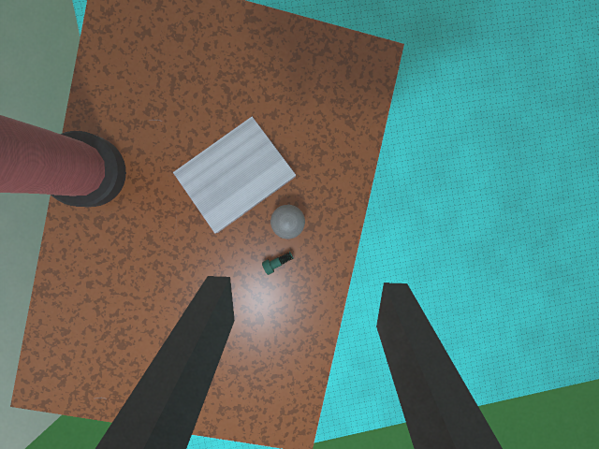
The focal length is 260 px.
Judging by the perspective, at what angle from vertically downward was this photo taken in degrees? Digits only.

4

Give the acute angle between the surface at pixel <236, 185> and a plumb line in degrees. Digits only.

80

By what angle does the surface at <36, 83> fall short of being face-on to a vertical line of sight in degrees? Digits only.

90

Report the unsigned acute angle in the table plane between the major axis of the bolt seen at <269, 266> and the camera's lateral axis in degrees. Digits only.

27

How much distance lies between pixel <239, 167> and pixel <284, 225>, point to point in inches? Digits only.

4

